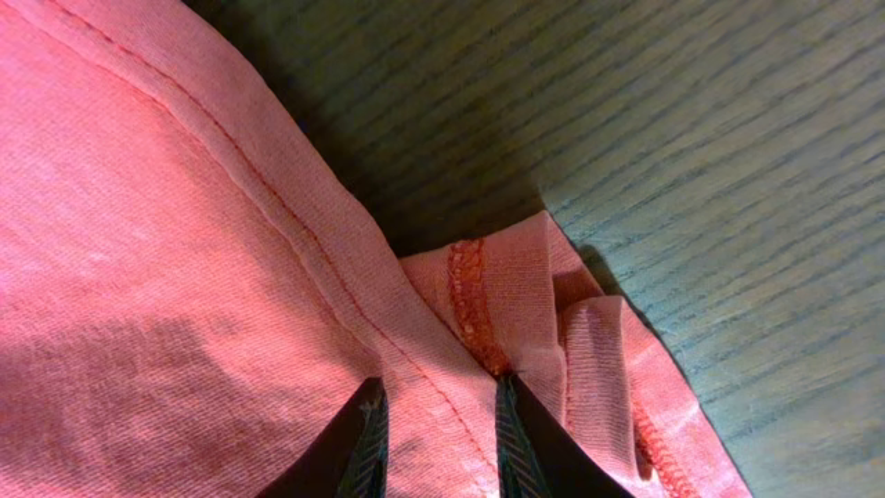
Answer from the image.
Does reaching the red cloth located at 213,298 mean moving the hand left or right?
left
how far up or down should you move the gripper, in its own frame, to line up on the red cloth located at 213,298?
2.0 centimetres up
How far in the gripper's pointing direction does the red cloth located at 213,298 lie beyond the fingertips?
1.2 centimetres
